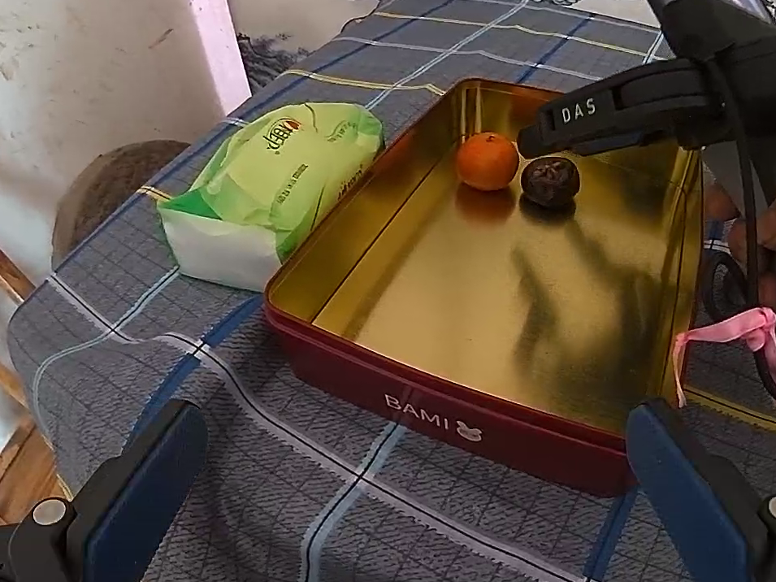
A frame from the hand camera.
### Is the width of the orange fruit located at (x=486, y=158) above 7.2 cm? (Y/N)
N

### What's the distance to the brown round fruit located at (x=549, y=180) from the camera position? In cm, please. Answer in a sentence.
The camera depth at the brown round fruit located at (x=549, y=180) is 30.1 cm.

